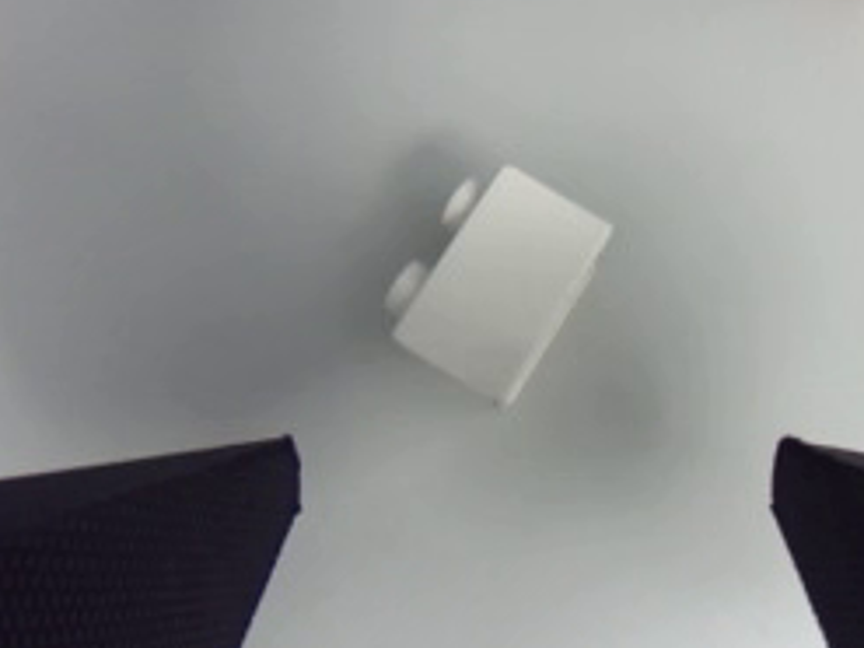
[request] Let's figure out how wide the white brick is. Report lengths in cm. Tell me briefly.
[reply] About 2.0 cm.
[request] i need the depth for the white brick
Report lengths in cm. Answer in a sentence.
[reply] I'd estimate 11.5 cm.
[request] The white brick: how long in cm? Tell me briefly.
[reply] Somewhere around 3.1 cm.
